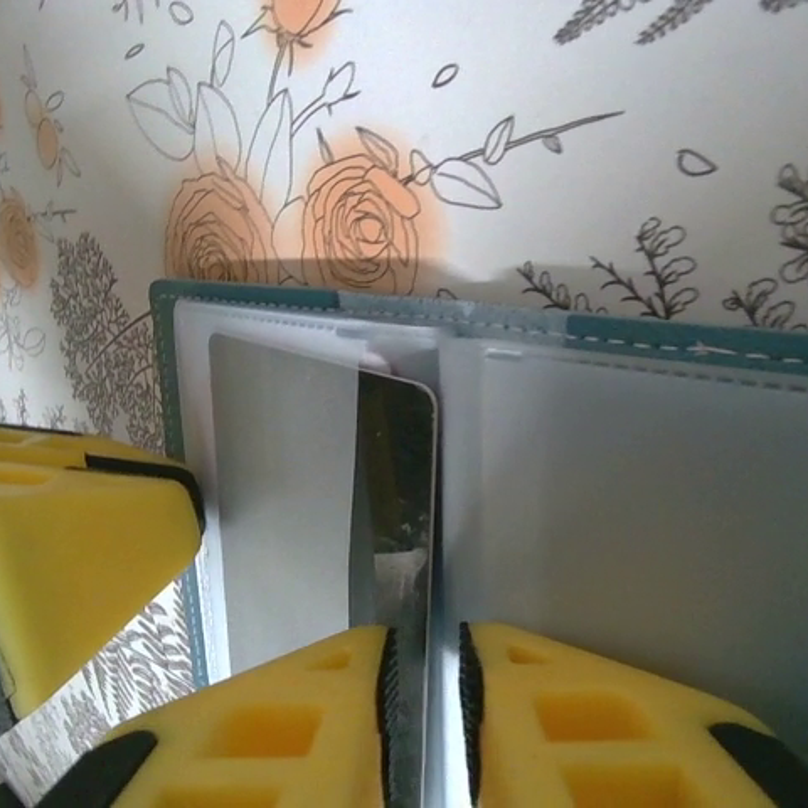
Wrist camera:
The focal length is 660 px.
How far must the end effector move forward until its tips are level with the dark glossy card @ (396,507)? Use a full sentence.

In the pointing direction, the distance still to close between the jaws and the dark glossy card @ (396,507) is 1.4 centimetres.

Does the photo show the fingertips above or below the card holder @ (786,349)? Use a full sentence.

In the photo, the fingertips are below the card holder @ (786,349).

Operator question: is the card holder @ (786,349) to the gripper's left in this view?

No

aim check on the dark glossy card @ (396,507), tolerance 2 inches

Yes

